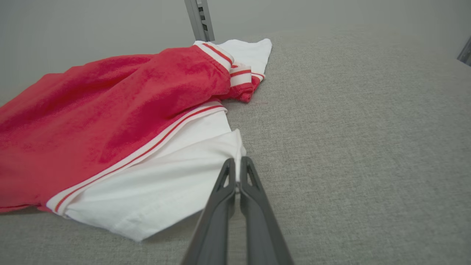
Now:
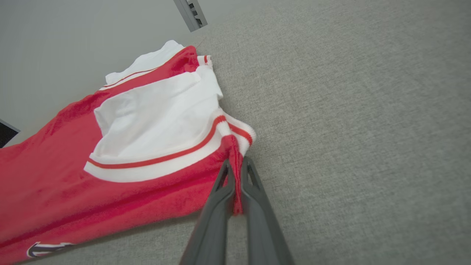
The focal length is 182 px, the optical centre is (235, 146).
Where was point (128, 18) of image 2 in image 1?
[136, 10]
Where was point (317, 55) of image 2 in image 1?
[313, 111]
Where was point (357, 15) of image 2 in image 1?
[353, 80]
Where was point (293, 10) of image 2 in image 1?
[299, 56]
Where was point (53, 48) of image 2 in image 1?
[47, 18]
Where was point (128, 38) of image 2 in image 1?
[131, 28]
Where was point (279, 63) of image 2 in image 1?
[278, 108]
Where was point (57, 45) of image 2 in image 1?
[52, 15]
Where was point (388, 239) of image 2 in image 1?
out of view
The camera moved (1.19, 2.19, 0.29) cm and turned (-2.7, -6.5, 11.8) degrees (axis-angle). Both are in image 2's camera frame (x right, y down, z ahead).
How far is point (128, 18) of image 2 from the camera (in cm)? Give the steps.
In image 1: (136, 10)
Lens distortion: small
With the camera's turn undone = (136, 10) rotated by (2.7, 6.5, -11.8) degrees = (133, 26)
Shift in y = 26 - 18 = 8 px, too small to triangulate
Estimated depth: about 57.4 cm
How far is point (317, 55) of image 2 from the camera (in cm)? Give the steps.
In image 1: (313, 111)
Lens distortion: small
With the camera's turn undone = (313, 111) rotated by (2.7, 6.5, -11.8) degrees = (329, 81)
Shift in y = 81 - 55 = 26 px
Pixels from centre = 81 - 146 = -65 px
Depth = (focal length * move down - pixels from centre * move ahead) / shift = (182 * 2.19 - (-65) * 0.29) / 26 = (398.58 - (-18.85)) / 26 = 417.43 / 26 = 16.1 cm
